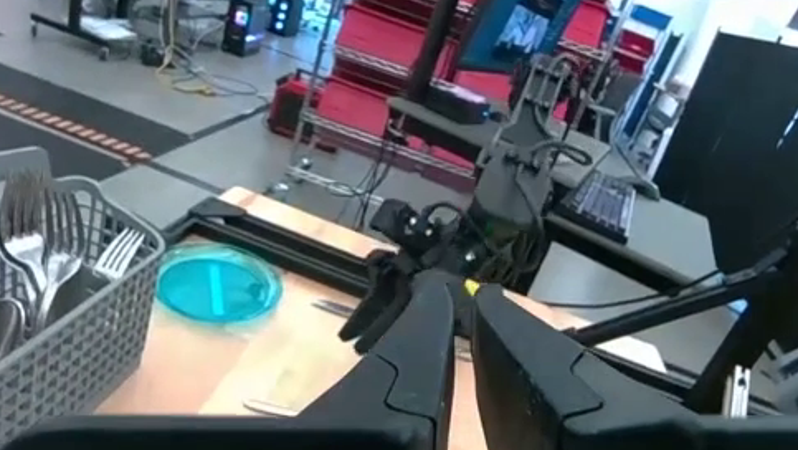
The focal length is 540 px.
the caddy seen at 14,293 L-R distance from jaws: left: 28.3 centimetres
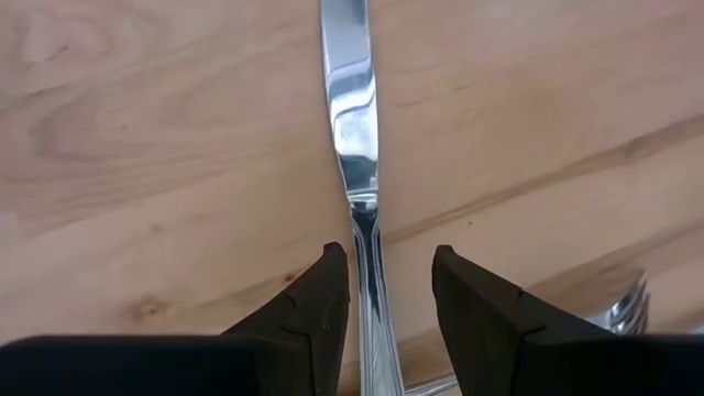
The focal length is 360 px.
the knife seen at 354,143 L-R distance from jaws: left: 1.0 centimetres
